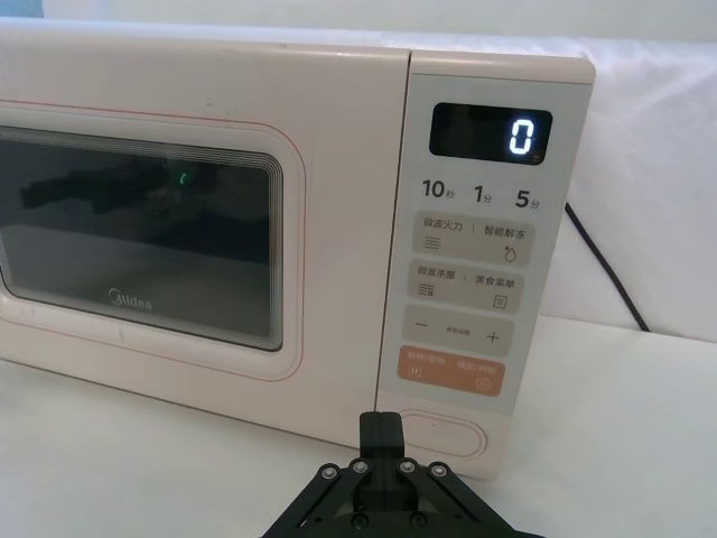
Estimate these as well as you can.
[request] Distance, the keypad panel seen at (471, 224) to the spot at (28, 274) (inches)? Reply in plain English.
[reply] Around 12.8 inches, point to point.
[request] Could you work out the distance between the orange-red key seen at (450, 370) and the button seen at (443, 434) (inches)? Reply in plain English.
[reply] Just about 1.9 inches.
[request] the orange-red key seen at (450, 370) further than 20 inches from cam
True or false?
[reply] False.
